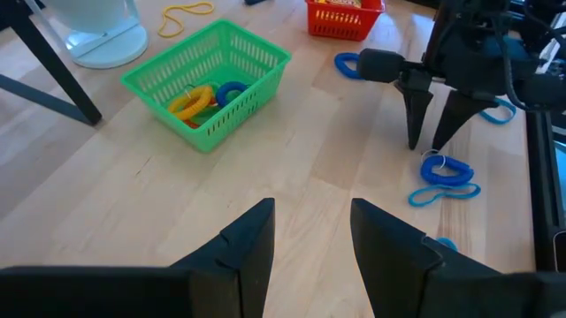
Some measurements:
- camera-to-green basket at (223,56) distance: 38.0 cm
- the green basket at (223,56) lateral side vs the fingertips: Left
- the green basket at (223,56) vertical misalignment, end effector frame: Up by 5.8 cm
